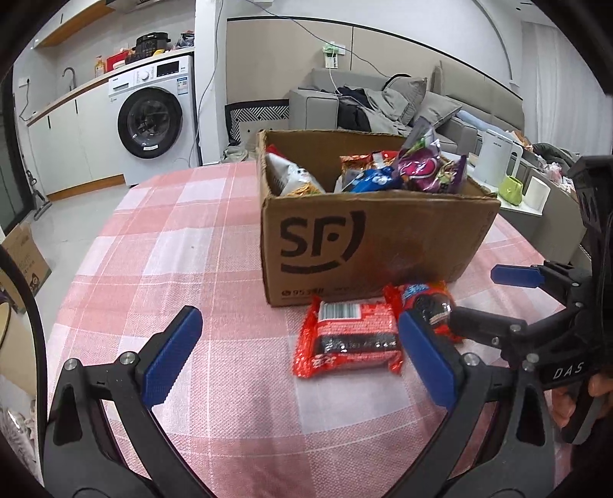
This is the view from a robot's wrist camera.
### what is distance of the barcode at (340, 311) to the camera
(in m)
0.185 metres

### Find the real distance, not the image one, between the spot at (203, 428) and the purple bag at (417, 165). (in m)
0.277 metres

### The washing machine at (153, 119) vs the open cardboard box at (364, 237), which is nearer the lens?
the open cardboard box

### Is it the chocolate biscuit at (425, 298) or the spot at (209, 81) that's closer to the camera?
the chocolate biscuit at (425, 298)

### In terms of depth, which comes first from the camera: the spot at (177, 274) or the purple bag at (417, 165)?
the purple bag at (417, 165)

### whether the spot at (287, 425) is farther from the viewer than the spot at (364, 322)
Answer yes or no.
no

